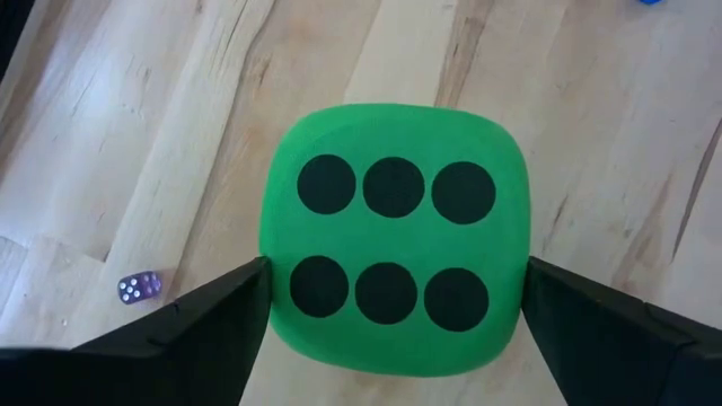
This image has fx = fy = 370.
### If the green die at column 395, row 218 and the pink die at column 139, row 287 traded places, would the green die at column 395, row 218 end up to the left or right of the pink die at column 139, row 287?
Left.

### To bring the camera into contact with one of the pink die at column 139, row 287 or the green die at column 395, row 218, which needs less travel?
The green die.

### To stretch a string straight from the camera to one object, which needs the shorter string, the green die at column 395, row 218 or the pink die at column 139, row 287?
The green die.

### Which vertical line of a 3x3 composition grid lies closer to the pink die at column 139, row 287: left or right?
Left.

